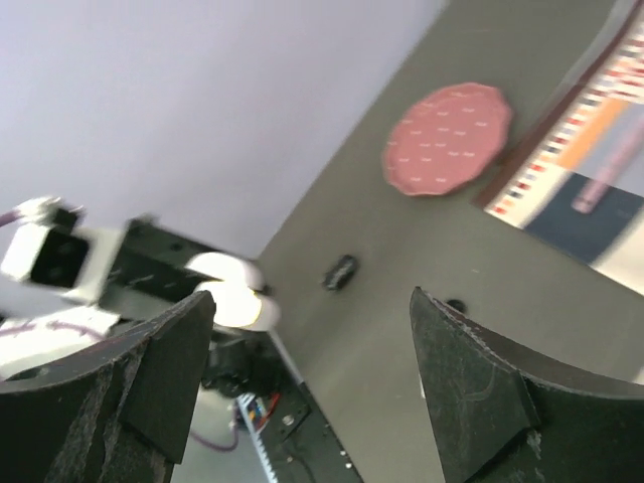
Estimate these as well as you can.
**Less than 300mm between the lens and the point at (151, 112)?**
No.

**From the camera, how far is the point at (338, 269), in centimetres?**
The camera is 62.0cm from the point at (338, 269).

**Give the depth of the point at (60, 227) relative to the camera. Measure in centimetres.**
27.0cm or so.

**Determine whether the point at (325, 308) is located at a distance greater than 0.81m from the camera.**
No.

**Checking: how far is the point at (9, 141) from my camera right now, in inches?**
Around 22.9in.

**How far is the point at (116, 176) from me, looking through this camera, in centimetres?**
67.5cm, roughly.

